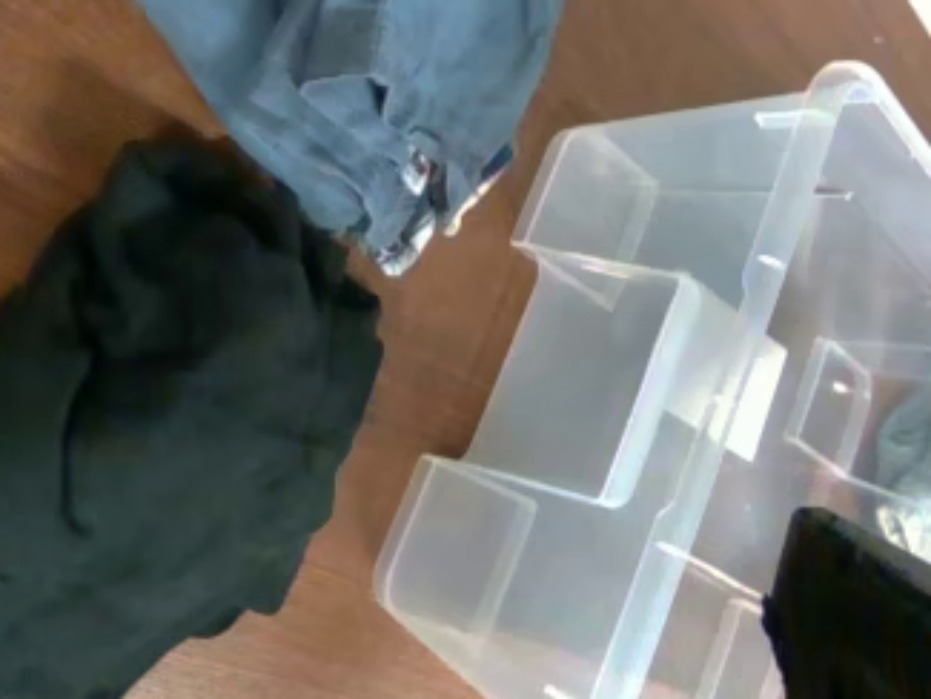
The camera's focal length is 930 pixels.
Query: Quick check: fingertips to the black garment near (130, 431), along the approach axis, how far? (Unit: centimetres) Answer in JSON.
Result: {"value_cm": 14.6}
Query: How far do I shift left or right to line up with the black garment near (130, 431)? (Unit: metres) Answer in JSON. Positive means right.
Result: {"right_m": -0.058}
